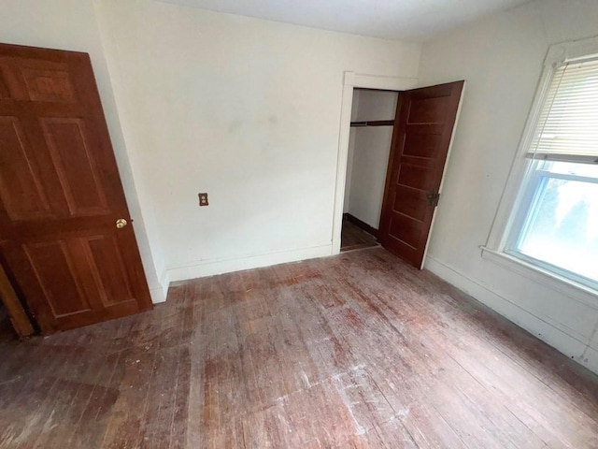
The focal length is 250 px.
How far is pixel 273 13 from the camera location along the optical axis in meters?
2.01

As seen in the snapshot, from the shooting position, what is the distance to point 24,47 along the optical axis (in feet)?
4.49

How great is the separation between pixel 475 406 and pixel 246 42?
10.2 feet

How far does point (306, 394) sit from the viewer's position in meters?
1.52

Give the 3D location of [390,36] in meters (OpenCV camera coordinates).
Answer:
(0.90, -1.85, 2.45)

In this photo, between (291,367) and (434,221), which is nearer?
(291,367)

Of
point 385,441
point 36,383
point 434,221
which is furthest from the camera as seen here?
point 434,221

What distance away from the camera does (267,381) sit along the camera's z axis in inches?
62.9

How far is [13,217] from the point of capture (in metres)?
1.60

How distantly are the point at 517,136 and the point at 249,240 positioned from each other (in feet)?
8.47

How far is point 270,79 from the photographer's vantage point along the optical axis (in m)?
2.29

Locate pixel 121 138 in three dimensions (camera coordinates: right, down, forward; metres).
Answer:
(-1.30, -0.63, 1.82)

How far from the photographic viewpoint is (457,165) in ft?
8.16

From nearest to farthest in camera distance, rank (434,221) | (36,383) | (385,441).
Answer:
(385,441)
(36,383)
(434,221)

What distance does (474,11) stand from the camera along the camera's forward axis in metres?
1.96

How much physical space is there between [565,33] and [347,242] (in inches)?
106

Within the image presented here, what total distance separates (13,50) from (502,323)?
3.83 m

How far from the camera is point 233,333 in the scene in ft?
6.48

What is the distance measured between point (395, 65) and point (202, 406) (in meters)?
3.42

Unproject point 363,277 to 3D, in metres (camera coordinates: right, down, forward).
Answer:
(0.71, 0.58, 2.75)

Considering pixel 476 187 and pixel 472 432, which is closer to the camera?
pixel 472 432

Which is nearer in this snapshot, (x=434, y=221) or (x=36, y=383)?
(x=36, y=383)

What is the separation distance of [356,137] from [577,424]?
146 inches
